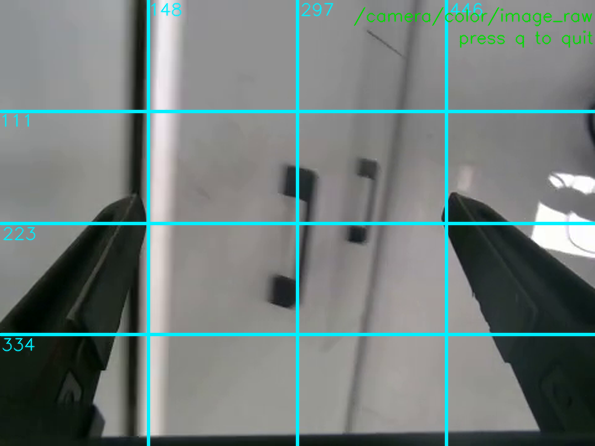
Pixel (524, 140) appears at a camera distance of 0.592 meters.
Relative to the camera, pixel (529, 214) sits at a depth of 0.600 meters.
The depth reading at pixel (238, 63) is 0.269 meters.
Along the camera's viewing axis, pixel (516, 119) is 0.595 meters out.
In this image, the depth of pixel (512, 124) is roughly 0.598 meters.
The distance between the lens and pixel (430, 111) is 0.650 meters.
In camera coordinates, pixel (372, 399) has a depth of 0.760 meters.
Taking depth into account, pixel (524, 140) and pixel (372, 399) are 0.505 meters apart.
